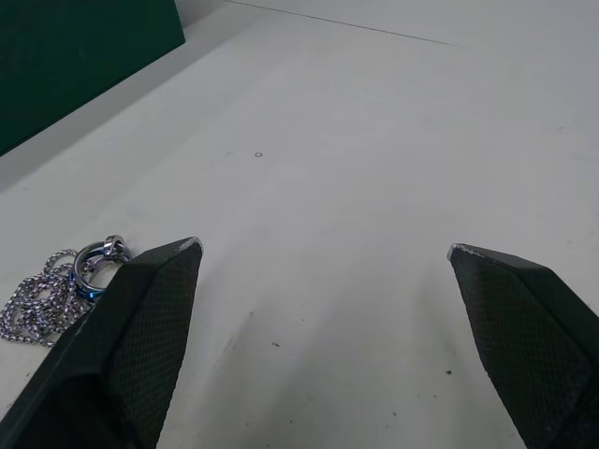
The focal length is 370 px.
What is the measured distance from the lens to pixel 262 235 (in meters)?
0.145

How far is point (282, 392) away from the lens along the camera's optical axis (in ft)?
0.356

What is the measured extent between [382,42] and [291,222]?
162 mm

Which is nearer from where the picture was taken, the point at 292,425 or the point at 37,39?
the point at 292,425

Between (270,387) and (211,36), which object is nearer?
(270,387)

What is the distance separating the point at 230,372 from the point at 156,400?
0.046 meters

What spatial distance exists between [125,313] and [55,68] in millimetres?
183

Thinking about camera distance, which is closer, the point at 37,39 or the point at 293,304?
the point at 293,304

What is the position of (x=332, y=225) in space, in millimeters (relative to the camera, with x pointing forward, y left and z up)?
(146, -13, -1)

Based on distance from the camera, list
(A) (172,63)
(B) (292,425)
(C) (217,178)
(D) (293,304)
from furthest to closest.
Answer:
(A) (172,63) → (C) (217,178) → (D) (293,304) → (B) (292,425)

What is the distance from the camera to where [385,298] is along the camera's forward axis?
0.410 feet

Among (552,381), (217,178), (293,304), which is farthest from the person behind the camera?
(217,178)

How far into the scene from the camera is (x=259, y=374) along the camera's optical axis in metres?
0.112

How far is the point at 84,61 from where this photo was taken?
19.6 centimetres

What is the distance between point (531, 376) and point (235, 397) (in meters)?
0.078

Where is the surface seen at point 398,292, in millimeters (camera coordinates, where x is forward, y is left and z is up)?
(126, -34, -24)

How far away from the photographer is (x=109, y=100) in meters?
0.210

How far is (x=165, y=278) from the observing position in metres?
0.075

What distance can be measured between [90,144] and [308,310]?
0.144m

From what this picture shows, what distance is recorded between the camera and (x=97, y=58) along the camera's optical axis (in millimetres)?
201

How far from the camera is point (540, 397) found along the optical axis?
0.218ft

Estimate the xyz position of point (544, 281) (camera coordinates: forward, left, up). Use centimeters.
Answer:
(7.1, -4.8, -1.1)

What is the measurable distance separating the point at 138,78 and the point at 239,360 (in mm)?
189
